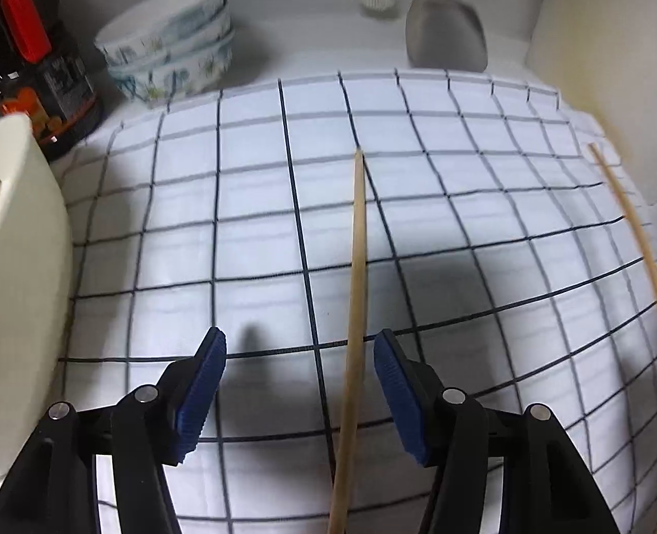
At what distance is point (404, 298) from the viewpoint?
165mm

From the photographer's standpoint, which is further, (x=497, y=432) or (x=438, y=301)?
(x=438, y=301)

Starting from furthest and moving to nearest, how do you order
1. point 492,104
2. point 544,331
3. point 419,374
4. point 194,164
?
point 492,104 > point 194,164 > point 544,331 > point 419,374

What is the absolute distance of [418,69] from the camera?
242 millimetres

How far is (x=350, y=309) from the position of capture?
0.524ft

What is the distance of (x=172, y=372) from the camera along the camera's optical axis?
84 mm

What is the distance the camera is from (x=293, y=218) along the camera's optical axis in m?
0.18

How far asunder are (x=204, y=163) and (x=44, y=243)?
0.395ft

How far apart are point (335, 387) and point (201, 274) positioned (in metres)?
0.09

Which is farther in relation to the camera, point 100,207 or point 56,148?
point 56,148

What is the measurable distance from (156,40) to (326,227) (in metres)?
0.18

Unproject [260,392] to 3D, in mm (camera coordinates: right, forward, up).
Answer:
(-32, 140, -61)

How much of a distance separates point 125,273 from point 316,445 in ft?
0.48

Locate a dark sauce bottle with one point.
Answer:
[30,67]

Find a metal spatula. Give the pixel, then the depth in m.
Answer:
[446,31], 0.213 m

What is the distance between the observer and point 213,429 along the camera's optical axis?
0.13 meters

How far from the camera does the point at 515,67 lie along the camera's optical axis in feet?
1.07

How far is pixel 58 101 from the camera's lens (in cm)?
17.2

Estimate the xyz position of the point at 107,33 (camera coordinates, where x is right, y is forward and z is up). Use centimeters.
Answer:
(-17.8, 15.5, 19.3)
